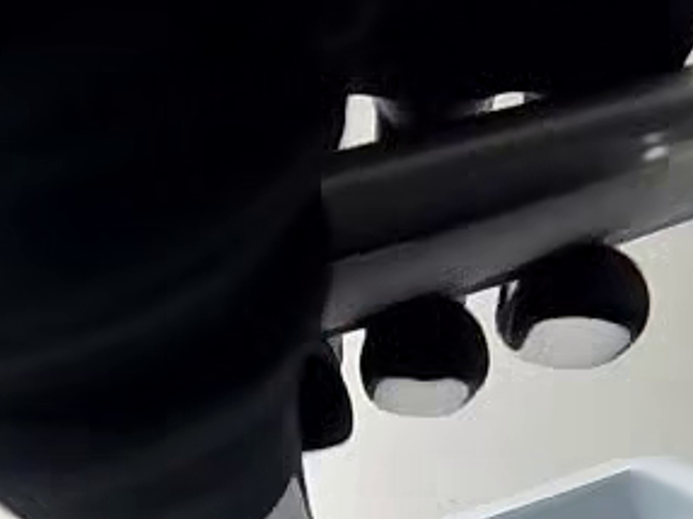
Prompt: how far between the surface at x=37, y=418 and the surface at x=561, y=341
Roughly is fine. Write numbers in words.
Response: eight centimetres

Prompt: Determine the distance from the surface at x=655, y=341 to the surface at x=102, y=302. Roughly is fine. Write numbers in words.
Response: sixty-eight centimetres

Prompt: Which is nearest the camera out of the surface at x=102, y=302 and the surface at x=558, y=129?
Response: the surface at x=102, y=302

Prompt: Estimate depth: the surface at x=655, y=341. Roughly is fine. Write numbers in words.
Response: sixty-six centimetres

